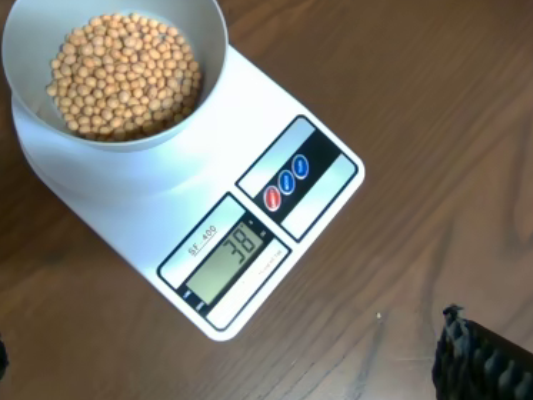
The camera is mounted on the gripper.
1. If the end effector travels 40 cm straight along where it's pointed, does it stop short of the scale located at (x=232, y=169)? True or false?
False
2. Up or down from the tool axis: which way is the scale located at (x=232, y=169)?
Down
